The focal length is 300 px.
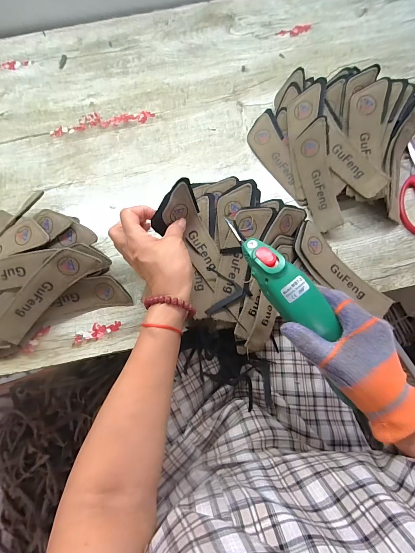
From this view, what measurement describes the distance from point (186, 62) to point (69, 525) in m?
0.652

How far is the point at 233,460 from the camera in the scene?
1.110 ft

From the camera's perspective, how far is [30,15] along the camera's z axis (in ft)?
1.984

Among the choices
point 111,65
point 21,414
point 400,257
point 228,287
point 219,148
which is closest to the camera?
point 228,287

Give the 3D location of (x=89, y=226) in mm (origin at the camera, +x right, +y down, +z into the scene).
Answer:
(-178, -75, 445)

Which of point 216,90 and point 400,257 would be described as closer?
point 400,257

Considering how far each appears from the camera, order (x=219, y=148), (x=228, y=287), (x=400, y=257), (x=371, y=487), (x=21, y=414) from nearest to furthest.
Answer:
(x=371, y=487), (x=228, y=287), (x=400, y=257), (x=219, y=148), (x=21, y=414)

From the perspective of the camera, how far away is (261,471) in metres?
0.274

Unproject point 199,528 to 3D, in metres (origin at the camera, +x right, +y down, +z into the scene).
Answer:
(-0.005, 0.159, 0.186)

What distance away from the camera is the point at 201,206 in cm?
39.1

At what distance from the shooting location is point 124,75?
0.526m

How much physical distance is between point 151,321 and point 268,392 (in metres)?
0.207

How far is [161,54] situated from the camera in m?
0.536

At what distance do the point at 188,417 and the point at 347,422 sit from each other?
0.217m

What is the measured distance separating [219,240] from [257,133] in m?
0.213

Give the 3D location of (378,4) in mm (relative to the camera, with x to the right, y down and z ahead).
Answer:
(322, -512, 556)

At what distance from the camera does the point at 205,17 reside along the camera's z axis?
55.6 centimetres

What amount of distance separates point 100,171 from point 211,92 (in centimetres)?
23.7

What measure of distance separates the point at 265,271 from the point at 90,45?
56.3cm

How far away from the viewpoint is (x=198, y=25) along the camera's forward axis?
550mm

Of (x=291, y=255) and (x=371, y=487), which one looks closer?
(x=371, y=487)

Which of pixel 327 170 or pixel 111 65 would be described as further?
pixel 111 65

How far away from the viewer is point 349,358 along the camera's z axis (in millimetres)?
260
